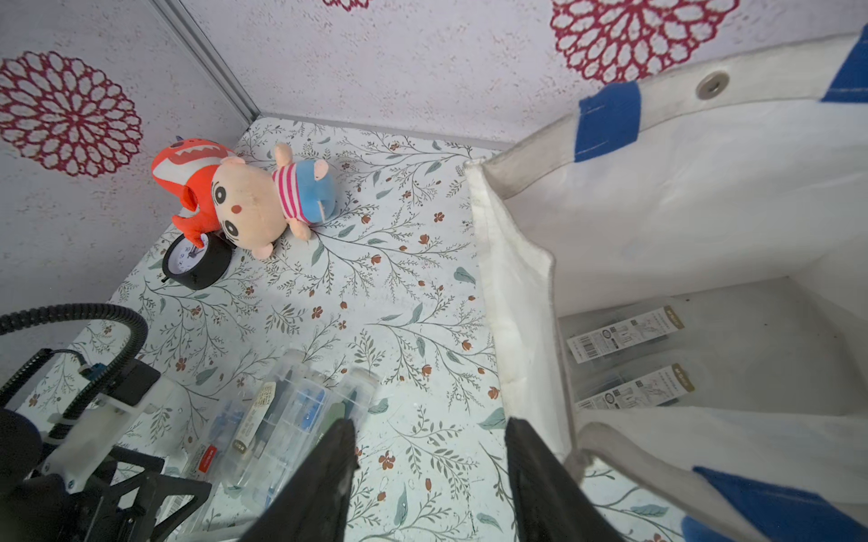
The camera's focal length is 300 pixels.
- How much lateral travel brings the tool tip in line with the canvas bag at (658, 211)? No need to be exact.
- Roughly 19 cm to the right.
